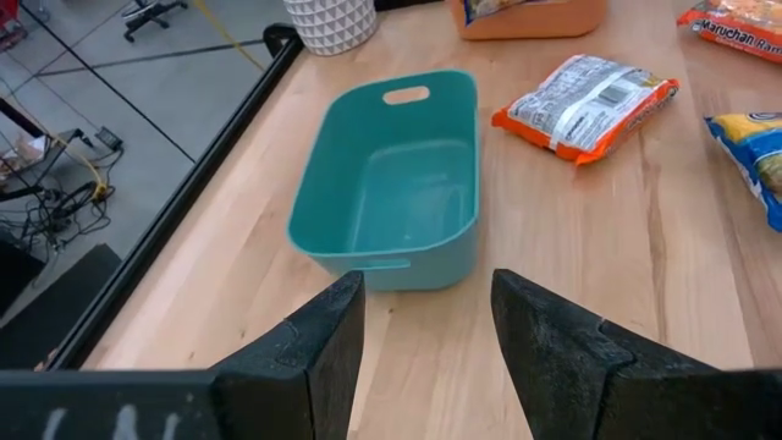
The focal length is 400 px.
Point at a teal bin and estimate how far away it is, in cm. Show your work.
Location: (384, 218)
Edge pixels: (302, 180), (478, 180)
Size in the image = 478 - 302 = 176 px
Actual size ≈ 16.5 cm
Distance = focal length · actual size / size in the image = 400 · 16.5 / 176 = 37.5 cm
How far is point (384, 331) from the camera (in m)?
0.316
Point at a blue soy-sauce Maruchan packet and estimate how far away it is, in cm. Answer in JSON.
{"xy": [748, 133], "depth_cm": 28.9}
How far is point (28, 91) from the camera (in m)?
3.661
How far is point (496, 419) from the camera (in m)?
0.253
